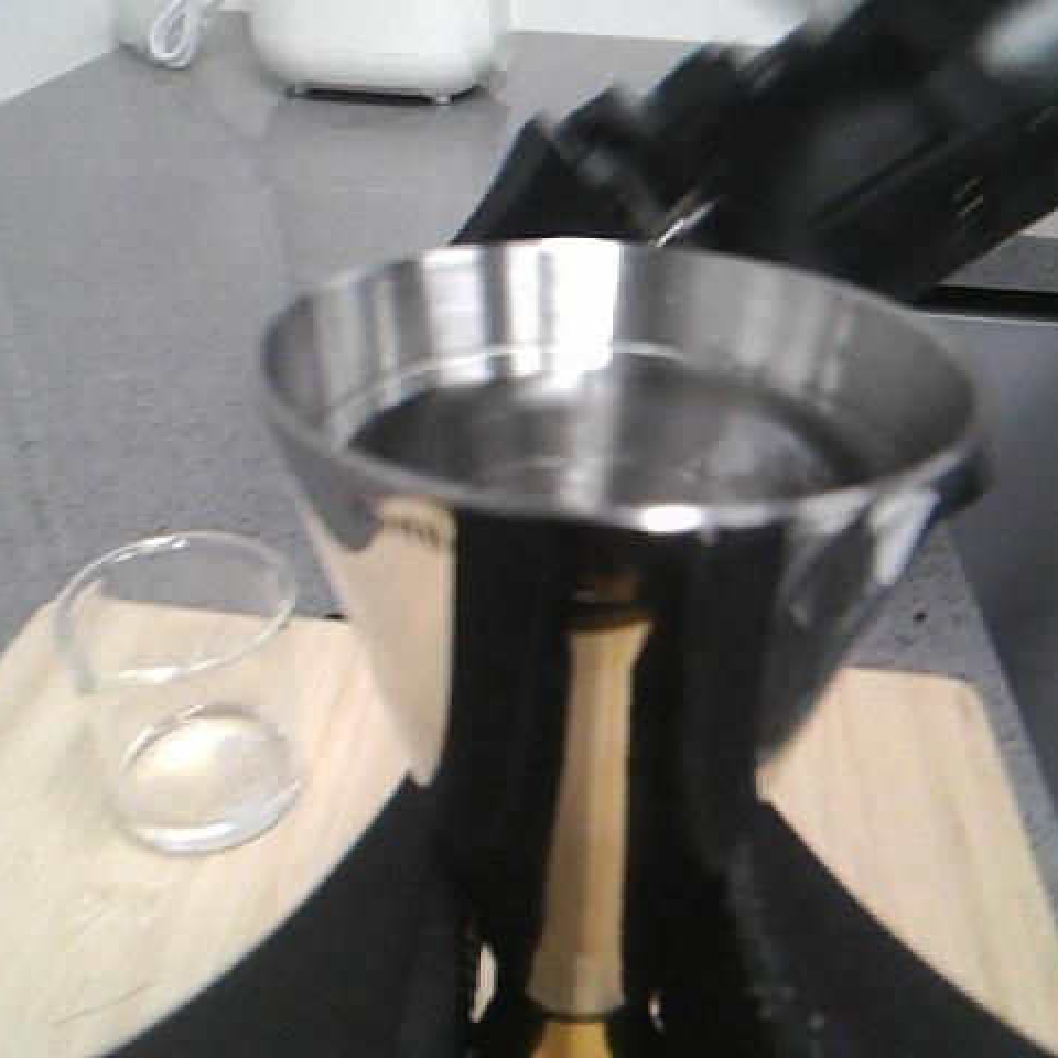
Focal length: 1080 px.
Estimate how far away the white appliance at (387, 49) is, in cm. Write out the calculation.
Physical span ≈ 20.4 cm
Edges: (256, 49), (501, 49)
Apparent span = 501 − 256 = 245 px
Depth = focal length × physical span ÷ apparent span = 1080 × 20.4 ÷ 245 = 89.9 cm
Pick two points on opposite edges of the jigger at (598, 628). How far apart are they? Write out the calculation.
Physical span ≈ 3.7 cm
Edges: (386, 698), (929, 521)
Apparent span = √((929 − 386)² + (698 − 521)²) = 571 px
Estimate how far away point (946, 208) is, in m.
0.216
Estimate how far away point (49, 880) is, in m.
0.250
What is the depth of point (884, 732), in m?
0.301
